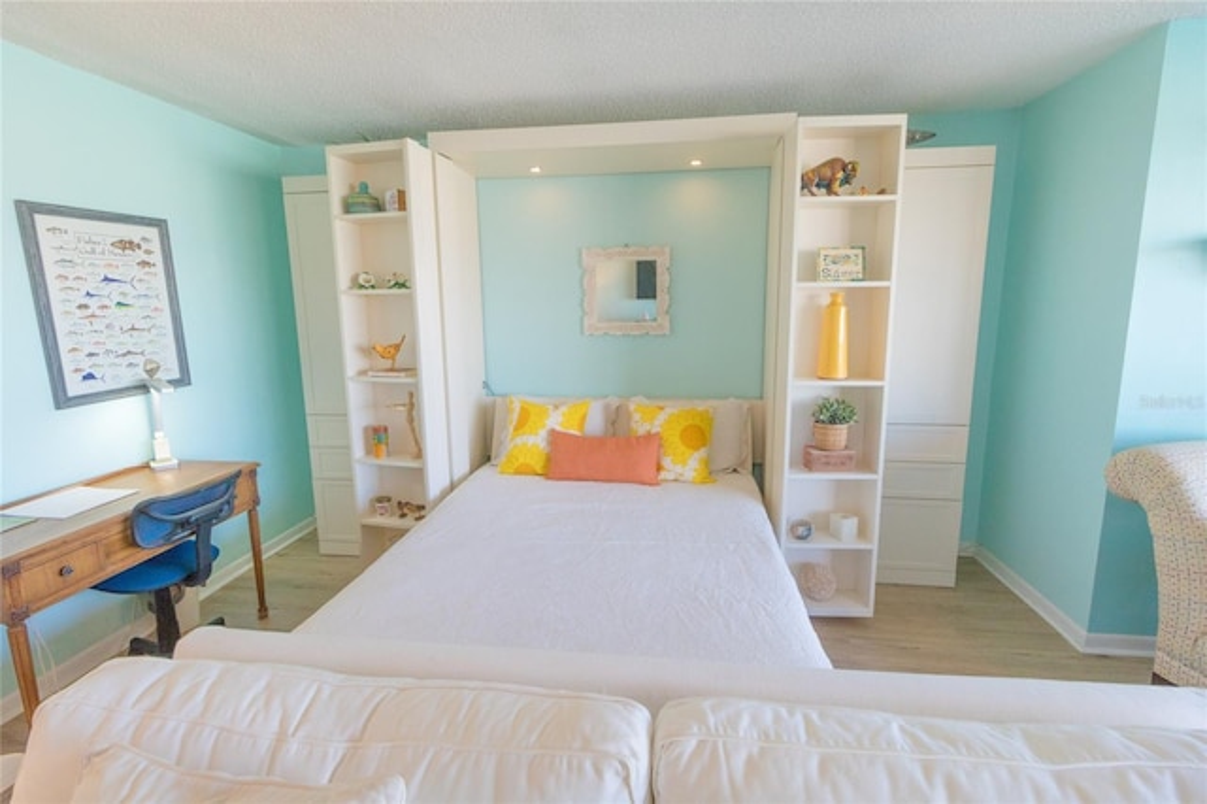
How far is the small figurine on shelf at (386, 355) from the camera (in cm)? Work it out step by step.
Edges: (404, 335), (383, 368)
Physical span ~ 20.5 cm
Span in pixels = sqrt((404 - 383)**2 + (368 - 335)**2) = 39 px
Focal length ~ 540 px
Depth = focal length * physical span / span in pixels = 540 * 20.5 / 39 = 283.8 cm
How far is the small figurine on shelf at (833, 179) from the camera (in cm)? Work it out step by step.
Edges: (801, 176), (856, 176)
Physical span ~ 24.3 cm
Span in pixels = 856 - 801 = 55 px
Depth = focal length * physical span / span in pixels = 540 * 24.3 / 55 = 238.6 cm
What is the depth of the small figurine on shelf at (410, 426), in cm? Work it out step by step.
Edges: (407, 391), (417, 458)
Physical span ~ 35.4 cm
Span in pixels = sqrt((417 - 407)**2 + (458 - 391)**2) = 68 px
Depth = focal length * physical span / span in pixels = 540 * 35.4 / 68 = 281.1 cm
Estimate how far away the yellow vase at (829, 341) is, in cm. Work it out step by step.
Edges: (832, 292), (832, 380)
Physical span ~ 39.6 cm
Span in pixels = 380 - 292 = 88 px
Depth = focal length * physical span / span in pixels = 540 * 39.6 / 88 = 243.0 cm
